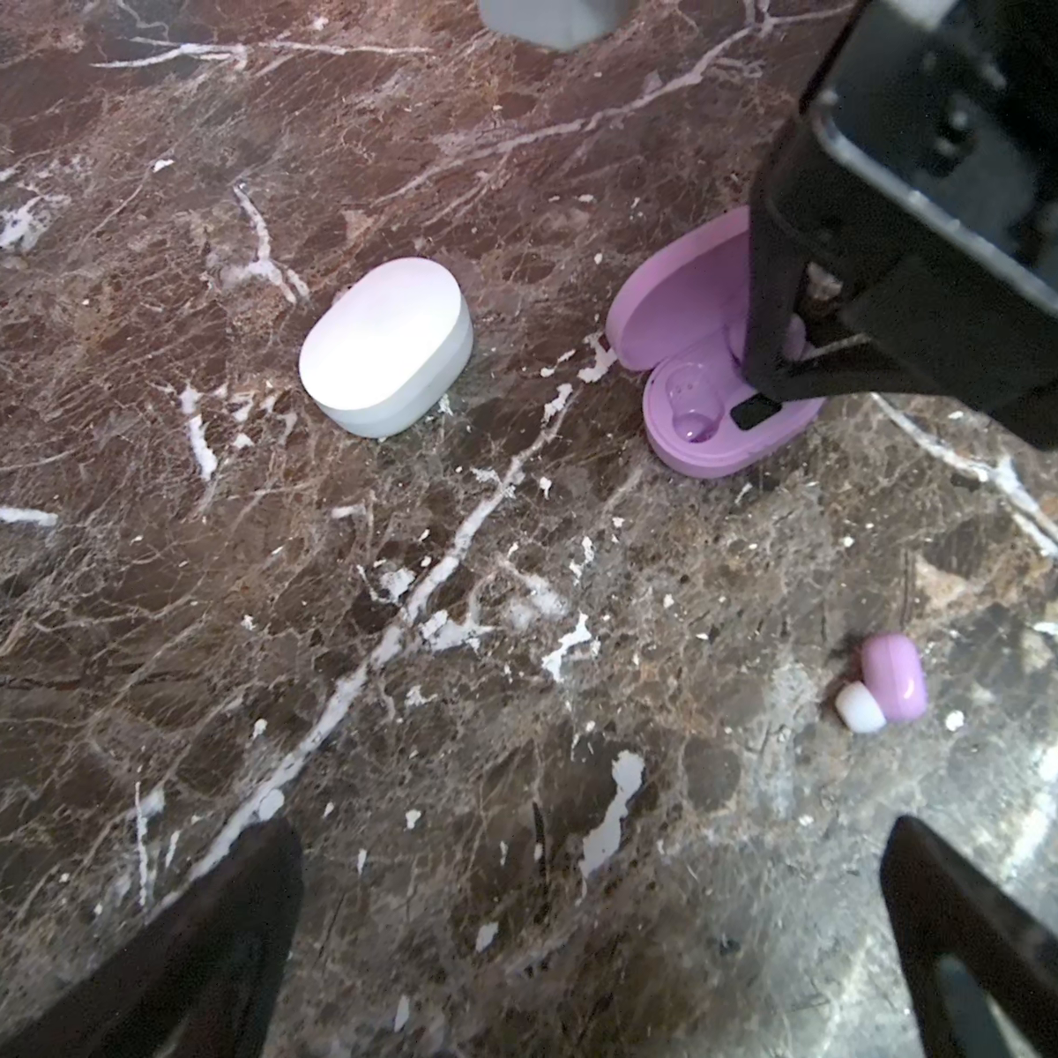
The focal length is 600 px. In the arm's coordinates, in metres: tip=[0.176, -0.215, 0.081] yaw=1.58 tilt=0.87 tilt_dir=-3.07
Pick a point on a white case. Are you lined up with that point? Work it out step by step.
White case: pixel (386, 345)
Spot straight below the gripper: (597, 823)
Error right in the picture ≈ -0.064 m
Error up in the picture ≈ 0.130 m
Picture right, in the arm's axes = (cos(yaw), sin(yaw)) = (cos(1.58), sin(1.58)) = (-0.009, 1.000)
Picture up, in the arm's axes = (-sin(yaw), cos(yaw)) = (-1.000, -0.009)
Move = error right × picture right + error up × picture up = -0.064 × (-0.009, 1.000) + 0.130 × (-1.000, -0.009) = (-0.129, -0.065) m
New position = tip + move = (0.176, -0.215) + (-0.129, -0.065) = (0.047, -0.280) m
Length of the move = √((-0.129)² + (-0.065)²) = 0.144 m
Lined up (within 0.02 m)? 0.144 ≥ 0.02, so no
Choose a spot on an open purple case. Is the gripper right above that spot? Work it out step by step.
Open purple case: pixel (679, 404)
Spot straight below the gripper: (597, 823)
Error right in the picture ≈ 0.028 m
Error up in the picture ≈ 0.111 m
Picture right, in the arm's axes = (cos(yaw), sin(yaw)) = (cos(1.58), sin(1.58)) = (-0.009, 1.000)
Picture up, in the arm's axes = (-sin(yaw), cos(yaw)) = (-1.000, -0.009)
Move = error right × picture right + error up × picture up = 0.028 × (-0.009, 1.000) + 0.111 × (-1.000, -0.009) = (-0.111, 0.027) m
New position = tip + move = (0.176, -0.215) + (-0.111, 0.027) = (0.065, -0.188) m
Length of the move = √((-0.111)² + 0.027²) = 0.114 m
Lined up (within 0.02 m)? 0.114 ≥ 0.02, so no
